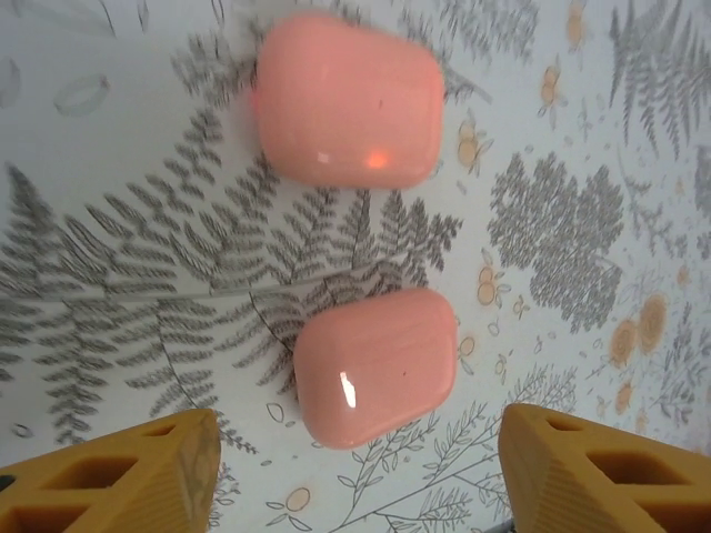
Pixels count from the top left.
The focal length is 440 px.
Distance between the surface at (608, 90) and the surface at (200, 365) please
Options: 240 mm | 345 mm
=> 240 mm
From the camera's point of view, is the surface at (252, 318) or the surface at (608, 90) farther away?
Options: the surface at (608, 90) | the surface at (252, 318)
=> the surface at (608, 90)
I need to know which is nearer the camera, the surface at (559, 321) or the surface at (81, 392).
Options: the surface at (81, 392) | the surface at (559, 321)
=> the surface at (81, 392)
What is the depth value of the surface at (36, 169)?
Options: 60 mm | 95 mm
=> 95 mm
